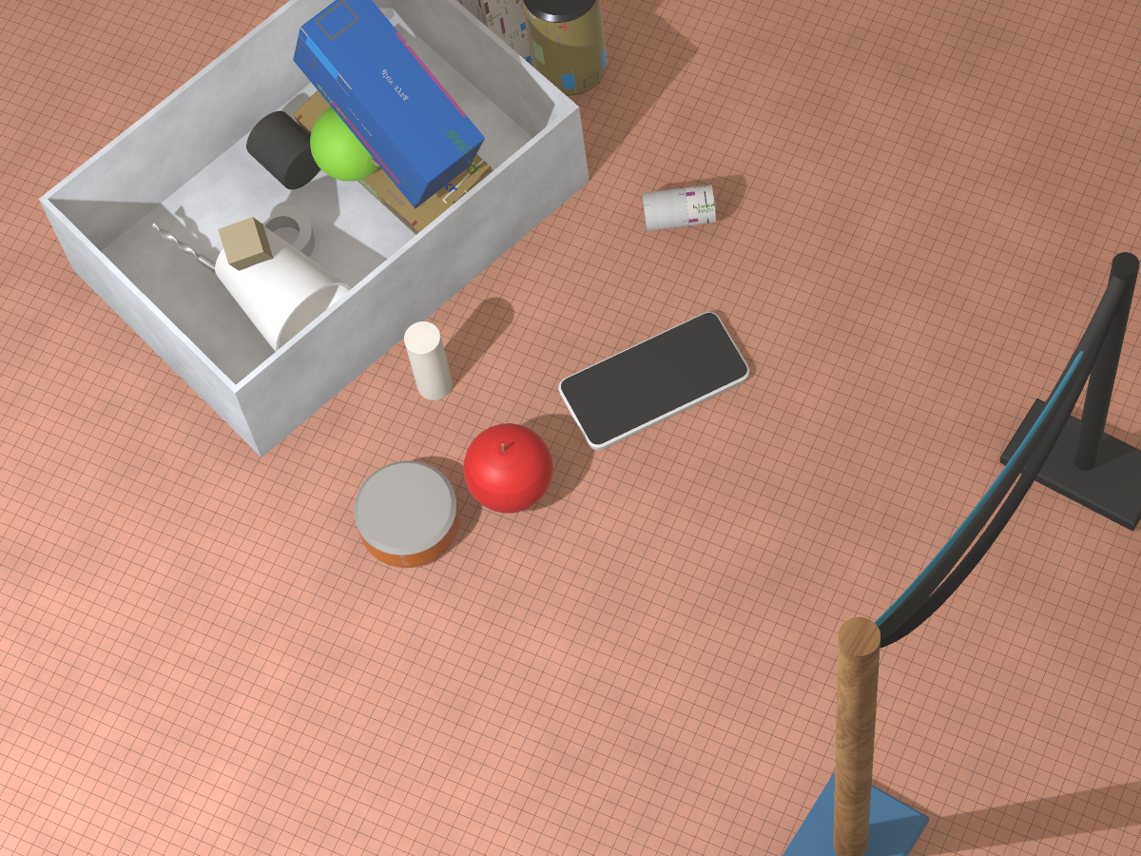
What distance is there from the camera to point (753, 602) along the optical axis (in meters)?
2.233

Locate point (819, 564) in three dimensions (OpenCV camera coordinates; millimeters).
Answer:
(202, 111, 2243)

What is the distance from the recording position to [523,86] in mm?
2370

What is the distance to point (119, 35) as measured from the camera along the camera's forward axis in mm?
2530

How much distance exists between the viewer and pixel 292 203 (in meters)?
2.432

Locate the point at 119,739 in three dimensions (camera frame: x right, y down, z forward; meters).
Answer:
(-0.364, 0.251, 2.223)

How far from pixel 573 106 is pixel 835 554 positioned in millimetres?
436

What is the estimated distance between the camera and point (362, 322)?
2295mm

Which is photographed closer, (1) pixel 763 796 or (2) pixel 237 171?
(1) pixel 763 796

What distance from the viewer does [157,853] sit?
2.178 meters

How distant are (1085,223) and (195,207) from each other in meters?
0.777

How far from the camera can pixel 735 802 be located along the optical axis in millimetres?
2159

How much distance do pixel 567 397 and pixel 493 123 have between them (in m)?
0.287

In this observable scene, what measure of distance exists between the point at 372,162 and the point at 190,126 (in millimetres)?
170

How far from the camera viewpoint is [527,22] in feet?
7.857

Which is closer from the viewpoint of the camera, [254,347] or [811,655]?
[811,655]
